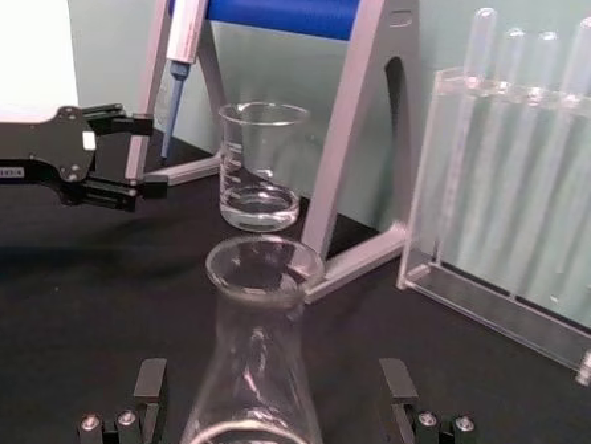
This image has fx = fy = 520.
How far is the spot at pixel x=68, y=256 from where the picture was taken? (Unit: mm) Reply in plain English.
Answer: About 465 millimeters from the camera.
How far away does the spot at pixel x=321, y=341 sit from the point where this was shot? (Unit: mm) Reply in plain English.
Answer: It's 392 millimeters away.
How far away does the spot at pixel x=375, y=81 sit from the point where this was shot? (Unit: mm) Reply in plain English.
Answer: That's 398 millimeters.
